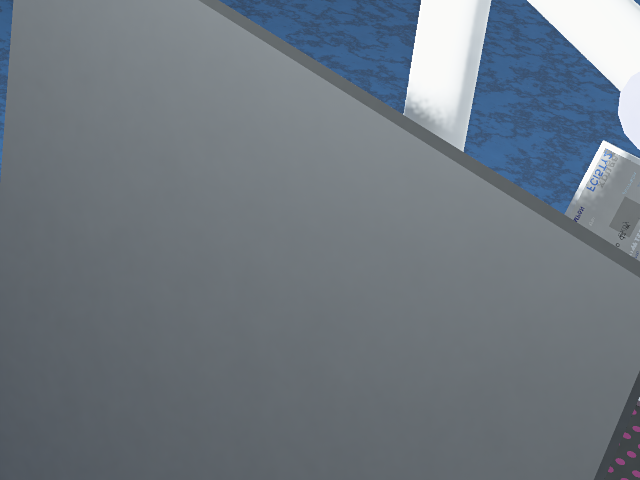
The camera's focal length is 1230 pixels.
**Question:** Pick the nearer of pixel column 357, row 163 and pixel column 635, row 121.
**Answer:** pixel column 357, row 163

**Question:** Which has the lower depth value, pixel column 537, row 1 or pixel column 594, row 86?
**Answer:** pixel column 537, row 1

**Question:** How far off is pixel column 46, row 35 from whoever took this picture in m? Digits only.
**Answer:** 1.35

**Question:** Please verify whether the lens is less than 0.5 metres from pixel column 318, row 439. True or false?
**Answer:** False

